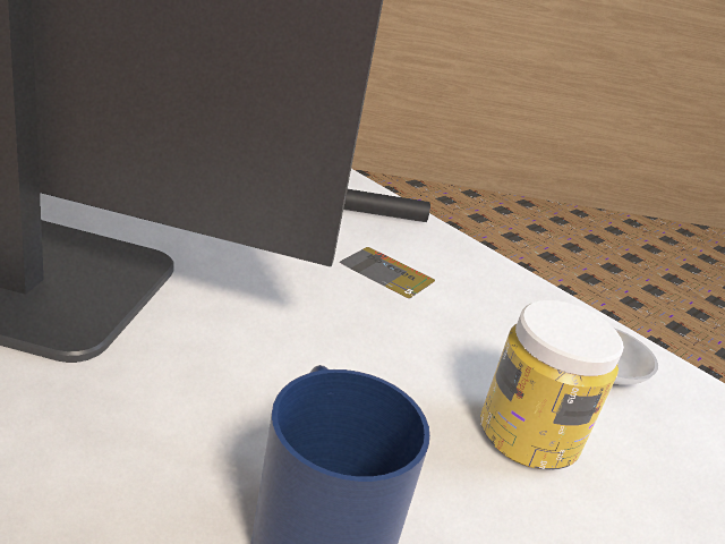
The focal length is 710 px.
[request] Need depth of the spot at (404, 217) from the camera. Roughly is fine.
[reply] 82 centimeters.
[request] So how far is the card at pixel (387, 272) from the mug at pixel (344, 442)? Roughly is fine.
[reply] 31 centimeters.
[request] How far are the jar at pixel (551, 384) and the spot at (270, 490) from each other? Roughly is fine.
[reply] 20 centimeters.
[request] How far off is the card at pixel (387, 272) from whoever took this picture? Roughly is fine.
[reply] 72 centimeters.
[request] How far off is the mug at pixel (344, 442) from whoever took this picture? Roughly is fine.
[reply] 43 centimeters.
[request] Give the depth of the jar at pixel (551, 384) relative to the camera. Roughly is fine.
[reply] 47 centimeters.
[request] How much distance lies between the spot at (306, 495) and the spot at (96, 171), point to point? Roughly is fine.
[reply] 31 centimeters.
